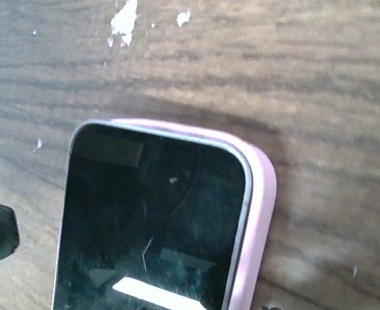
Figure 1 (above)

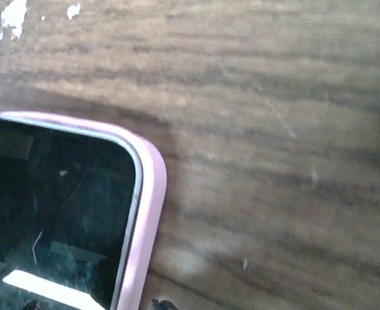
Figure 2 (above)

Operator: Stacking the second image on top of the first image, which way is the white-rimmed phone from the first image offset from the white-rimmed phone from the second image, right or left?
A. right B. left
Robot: A
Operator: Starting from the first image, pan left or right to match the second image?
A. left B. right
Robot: B
